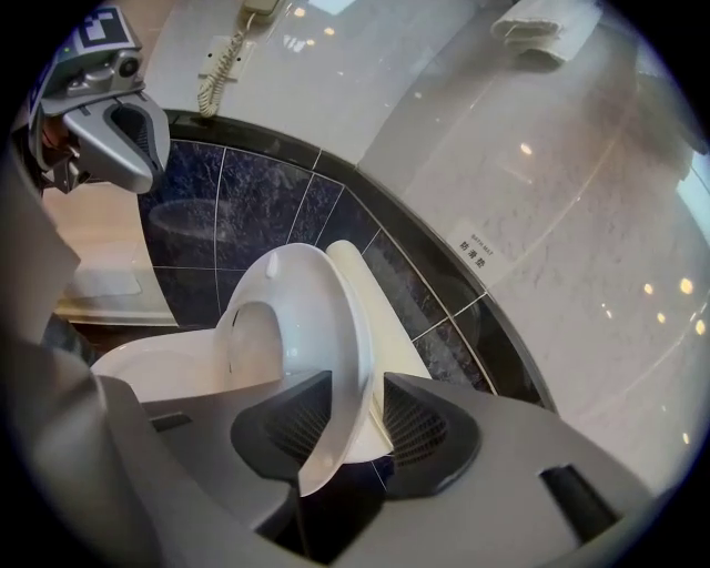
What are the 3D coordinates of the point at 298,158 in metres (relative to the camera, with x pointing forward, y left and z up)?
(0.347, 0.144, 0.334)

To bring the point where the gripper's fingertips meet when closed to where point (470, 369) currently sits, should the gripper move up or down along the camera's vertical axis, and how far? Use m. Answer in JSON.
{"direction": "down", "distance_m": 0.067}

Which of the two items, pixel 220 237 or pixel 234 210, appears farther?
pixel 220 237

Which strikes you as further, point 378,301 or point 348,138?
point 348,138

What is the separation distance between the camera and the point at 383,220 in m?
0.348

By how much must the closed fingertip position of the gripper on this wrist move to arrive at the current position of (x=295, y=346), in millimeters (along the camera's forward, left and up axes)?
(28, 45, 4)

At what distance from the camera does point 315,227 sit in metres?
0.552

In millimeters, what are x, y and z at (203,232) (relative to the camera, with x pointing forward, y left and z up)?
(376, 447, 169)

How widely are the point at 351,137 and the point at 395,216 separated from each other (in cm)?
26.9

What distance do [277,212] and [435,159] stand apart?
43.0cm

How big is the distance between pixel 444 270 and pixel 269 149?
461 millimetres

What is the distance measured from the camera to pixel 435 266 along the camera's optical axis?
259 mm

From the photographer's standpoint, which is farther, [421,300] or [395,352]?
[421,300]

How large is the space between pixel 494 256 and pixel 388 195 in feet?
0.804

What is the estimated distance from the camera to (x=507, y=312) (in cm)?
17.6

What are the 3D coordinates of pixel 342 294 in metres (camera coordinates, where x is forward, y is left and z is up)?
(0.127, 0.011, -0.004)

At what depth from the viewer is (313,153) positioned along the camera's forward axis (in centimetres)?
35.0

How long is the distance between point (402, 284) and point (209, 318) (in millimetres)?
896

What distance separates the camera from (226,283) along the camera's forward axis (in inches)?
22.10

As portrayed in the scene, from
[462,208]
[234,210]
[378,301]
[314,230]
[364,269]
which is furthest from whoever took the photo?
[314,230]

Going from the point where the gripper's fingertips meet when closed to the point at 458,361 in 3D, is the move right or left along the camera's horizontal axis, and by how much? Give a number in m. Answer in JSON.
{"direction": "right", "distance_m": 0.166}

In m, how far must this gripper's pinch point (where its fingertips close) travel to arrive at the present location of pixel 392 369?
0.150

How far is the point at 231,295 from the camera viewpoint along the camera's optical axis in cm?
62.1

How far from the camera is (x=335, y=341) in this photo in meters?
0.124

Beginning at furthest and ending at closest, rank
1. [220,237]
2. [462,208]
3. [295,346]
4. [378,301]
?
[220,237] → [378,301] → [462,208] → [295,346]

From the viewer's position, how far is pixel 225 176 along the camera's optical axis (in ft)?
0.989

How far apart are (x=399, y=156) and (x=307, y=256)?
337mm
